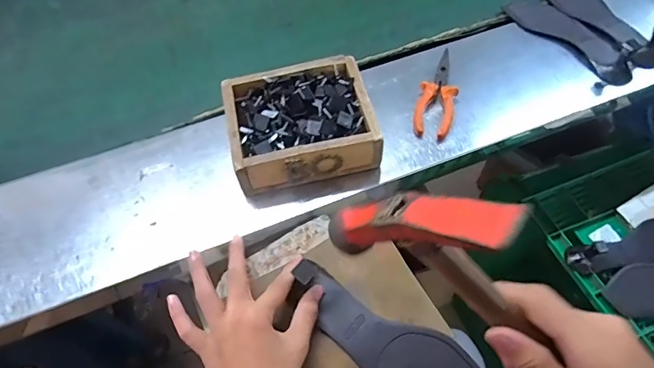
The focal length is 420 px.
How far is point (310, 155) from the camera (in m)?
0.516
